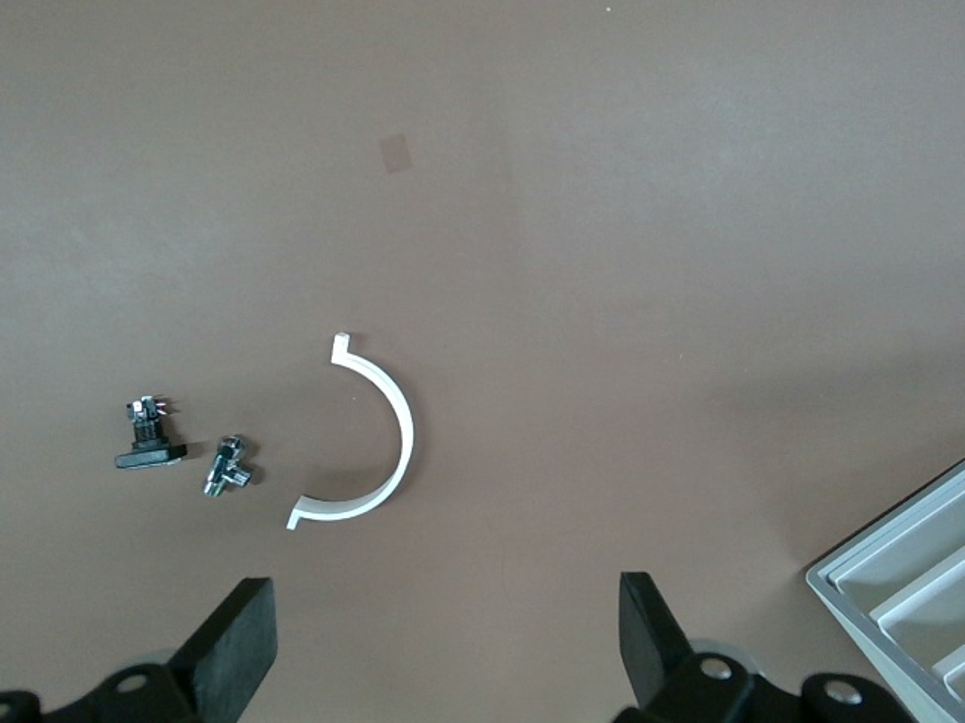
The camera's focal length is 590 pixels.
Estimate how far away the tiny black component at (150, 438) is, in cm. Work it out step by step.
True size: about 6.4 cm
Endpoints: (150, 396), (150, 466)
Size in pixels = 466 - 396 = 70 px
Depth = focal length * true size / size in pixels = 590 * 6.4 / 70 = 53.9 cm
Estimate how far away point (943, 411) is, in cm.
54.9
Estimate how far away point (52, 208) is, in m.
0.515
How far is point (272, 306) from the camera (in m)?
0.531
